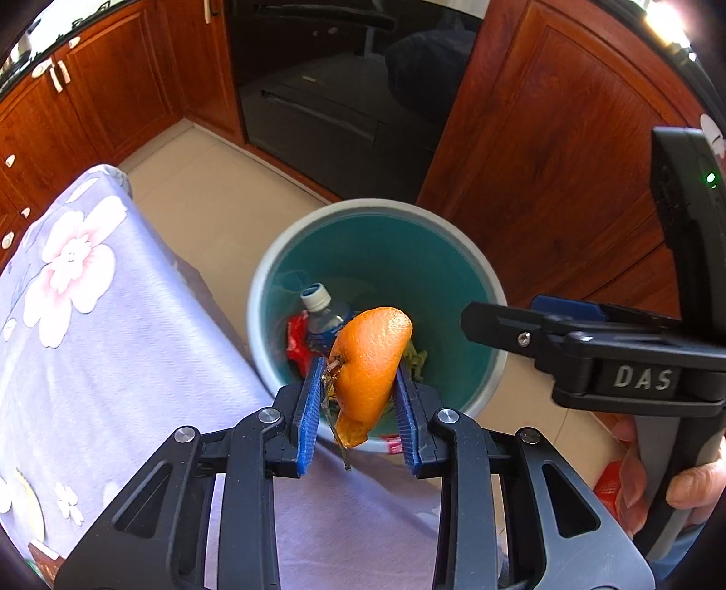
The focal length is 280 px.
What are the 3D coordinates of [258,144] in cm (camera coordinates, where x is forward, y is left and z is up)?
(74.7, 30.0, 47.1)

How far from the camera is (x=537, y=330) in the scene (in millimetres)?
83

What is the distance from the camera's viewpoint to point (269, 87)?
512mm

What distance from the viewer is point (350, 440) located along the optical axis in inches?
4.09

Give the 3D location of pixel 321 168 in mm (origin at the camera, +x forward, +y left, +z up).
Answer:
(653, 84, 320)

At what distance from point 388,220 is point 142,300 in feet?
0.792

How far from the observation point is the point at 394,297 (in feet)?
1.344

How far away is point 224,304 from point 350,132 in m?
0.505

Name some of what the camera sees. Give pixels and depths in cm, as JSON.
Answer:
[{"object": "trash bin", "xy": [494, 290], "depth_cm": 24.8}, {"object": "orange peel", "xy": [370, 368], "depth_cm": 10.2}]

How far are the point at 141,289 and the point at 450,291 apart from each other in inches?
12.29

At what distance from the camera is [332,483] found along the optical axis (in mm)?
127

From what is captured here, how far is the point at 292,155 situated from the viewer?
684 millimetres

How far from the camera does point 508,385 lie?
0.630 m

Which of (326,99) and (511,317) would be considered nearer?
(511,317)

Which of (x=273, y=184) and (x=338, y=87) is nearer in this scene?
(x=338, y=87)

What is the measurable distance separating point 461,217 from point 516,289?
18.9 cm

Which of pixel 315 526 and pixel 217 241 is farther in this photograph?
pixel 217 241

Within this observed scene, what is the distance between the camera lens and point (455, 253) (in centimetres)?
28.0
